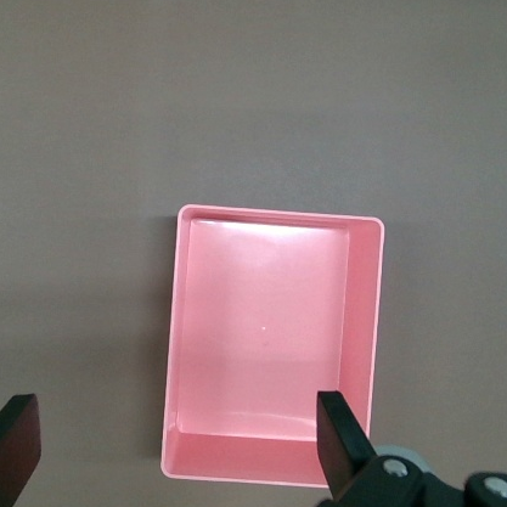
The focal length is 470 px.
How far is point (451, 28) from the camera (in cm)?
63.8
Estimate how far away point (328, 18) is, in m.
0.639
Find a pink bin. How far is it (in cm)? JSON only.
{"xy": [275, 303], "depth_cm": 64.4}
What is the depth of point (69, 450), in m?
0.647
